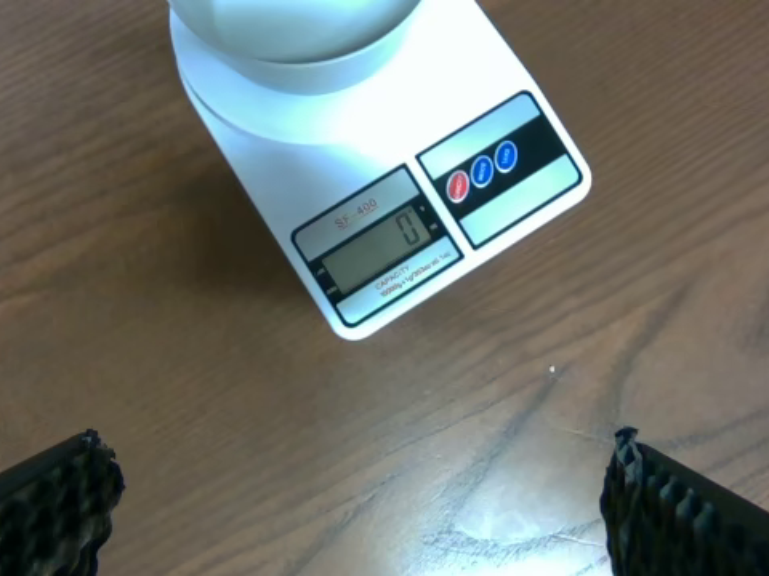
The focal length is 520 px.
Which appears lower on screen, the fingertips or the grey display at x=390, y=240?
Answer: the fingertips
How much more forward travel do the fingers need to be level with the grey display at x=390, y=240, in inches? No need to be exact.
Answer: 7 in
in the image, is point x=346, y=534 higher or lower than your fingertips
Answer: lower
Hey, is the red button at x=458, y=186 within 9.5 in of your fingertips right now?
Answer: yes
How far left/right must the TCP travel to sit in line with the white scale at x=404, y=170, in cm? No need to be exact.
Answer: right 2 cm
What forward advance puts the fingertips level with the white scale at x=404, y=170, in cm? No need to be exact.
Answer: 19 cm
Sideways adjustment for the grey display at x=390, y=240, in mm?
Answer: right 13 mm
